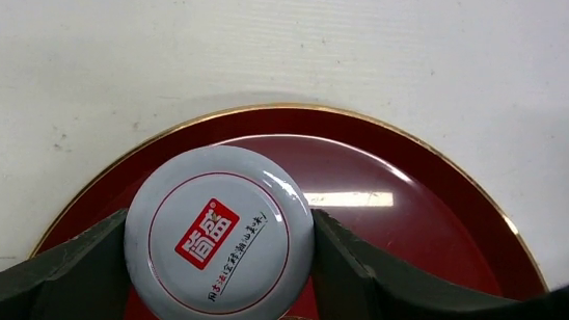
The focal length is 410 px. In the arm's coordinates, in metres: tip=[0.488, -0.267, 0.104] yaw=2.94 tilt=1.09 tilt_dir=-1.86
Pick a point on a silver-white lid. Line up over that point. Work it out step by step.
Silver-white lid: at (218, 239)
Where the gripper would land: (221, 219)
Error right in the image ≈ -0.003 m
Error up in the image ≈ -0.008 m
Image right, in the arm's axes = (cos(yaw), sin(yaw)) = (cos(2.94), sin(2.94)) = (-0.980, 0.200)
Image up, in the arm's axes = (-sin(yaw), cos(yaw)) = (-0.200, -0.980)
Move = error right × image right + error up × image up = -0.003 × (-0.980, 0.200) + (-0.008) × (-0.200, -0.980) = (0.005, 0.007) m
Target = tip + move = (0.488, -0.267) + (0.005, 0.007) = (0.493, -0.260) m
Length of the move = √(0.005² + 0.007²) = 0.009 m
Lined up before the move (within 0.02 m)? 0.009 < 0.02, so yes
